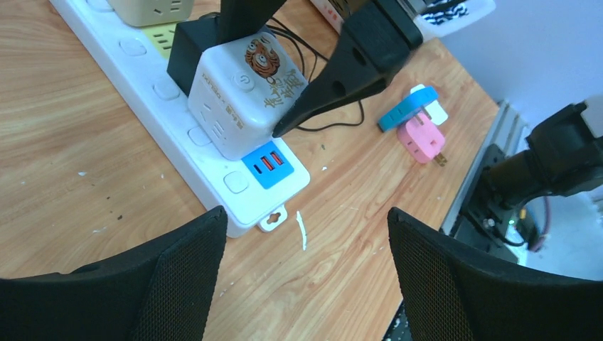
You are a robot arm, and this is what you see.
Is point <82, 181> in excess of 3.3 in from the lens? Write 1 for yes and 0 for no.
1
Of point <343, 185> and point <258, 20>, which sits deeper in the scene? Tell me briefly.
That would be point <343, 185>.
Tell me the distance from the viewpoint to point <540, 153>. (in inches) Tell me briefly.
That's 14.2 in.
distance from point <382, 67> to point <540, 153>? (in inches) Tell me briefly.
I get 14.2 in.
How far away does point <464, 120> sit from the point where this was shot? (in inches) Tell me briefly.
20.1 in.
